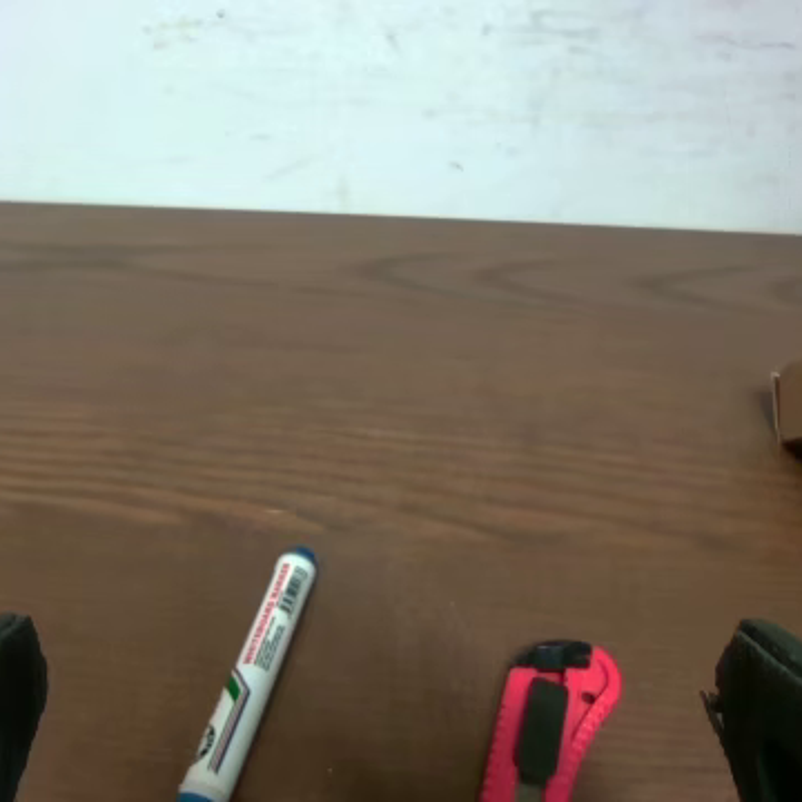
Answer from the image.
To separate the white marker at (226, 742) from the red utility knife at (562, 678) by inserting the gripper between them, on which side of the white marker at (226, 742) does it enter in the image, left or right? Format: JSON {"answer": "right"}
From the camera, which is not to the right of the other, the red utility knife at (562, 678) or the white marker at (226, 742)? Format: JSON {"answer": "the white marker"}
